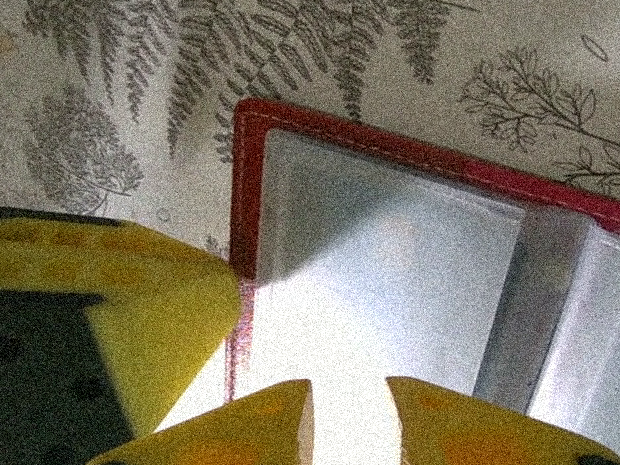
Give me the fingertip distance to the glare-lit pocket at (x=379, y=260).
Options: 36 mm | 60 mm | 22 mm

36 mm

